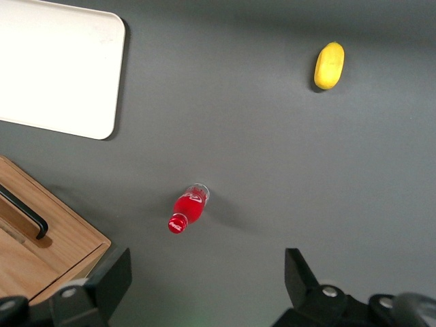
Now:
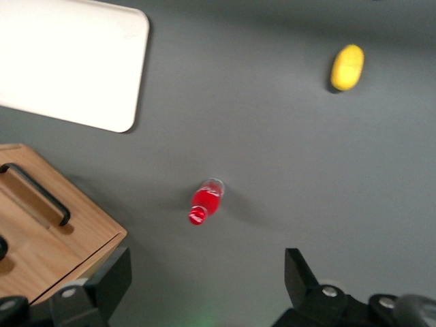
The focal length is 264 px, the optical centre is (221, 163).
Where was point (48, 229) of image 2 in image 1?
[23, 243]
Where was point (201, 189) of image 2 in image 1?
[183, 195]
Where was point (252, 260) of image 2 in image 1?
[241, 266]
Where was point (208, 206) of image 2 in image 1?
[189, 213]
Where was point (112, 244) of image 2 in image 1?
[95, 255]
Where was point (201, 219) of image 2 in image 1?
[181, 227]
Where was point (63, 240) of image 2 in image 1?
[39, 254]
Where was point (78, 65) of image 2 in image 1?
[54, 71]
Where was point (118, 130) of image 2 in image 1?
[98, 137]
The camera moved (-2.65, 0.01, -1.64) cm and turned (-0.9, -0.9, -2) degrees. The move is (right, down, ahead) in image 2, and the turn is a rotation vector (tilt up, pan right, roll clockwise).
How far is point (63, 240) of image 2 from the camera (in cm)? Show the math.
In image 1: (39, 254)
Lens distortion: small
Corrected for the turn = (39, 254) rotated by (0.9, 0.9, 2) degrees = (43, 242)
Disparity in x = 43 - 63 = -20 px
Pixels from centre = 43 - 221 = -178 px
Depth = (focal length * move right - pixels from centre * move ahead) / disparity = (264 * (-2.65) - (-178) * (-1.64)) / (-20) = (-699.6 - 291.92) / (-20) = -991.52 / (-20) = 49.6 cm
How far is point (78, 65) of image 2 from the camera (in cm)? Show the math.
In image 1: (54, 71)
Lens distortion: small
Corrected for the turn = (54, 71) rotated by (0.9, 0.9, 2) degrees = (62, 62)
Disparity in x = 62 - 78 = -16 px
Pixels from centre = 62 - 221 = -159 px
Depth = (focal length * move right - pixels from centre * move ahead) / disparity = (264 * (-2.65) - (-159) * (-1.64)) / (-16) = (-699.6 - 260.76) / (-16) = -960.36 / (-16) = 60.0 cm
